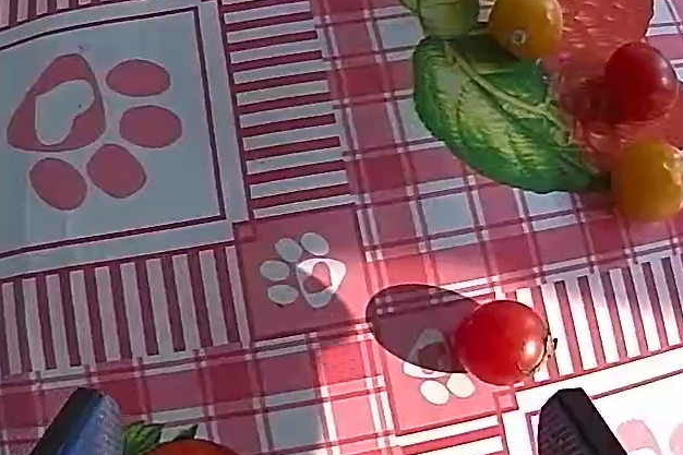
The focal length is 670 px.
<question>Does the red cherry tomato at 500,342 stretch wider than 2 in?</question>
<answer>nope</answer>
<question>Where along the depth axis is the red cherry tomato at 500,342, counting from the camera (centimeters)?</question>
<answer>roughly 14.4 cm</answer>
